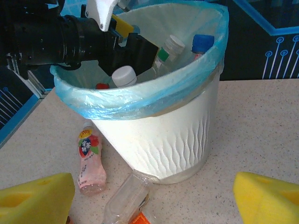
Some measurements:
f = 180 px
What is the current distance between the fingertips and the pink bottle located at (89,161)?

38.2 centimeters

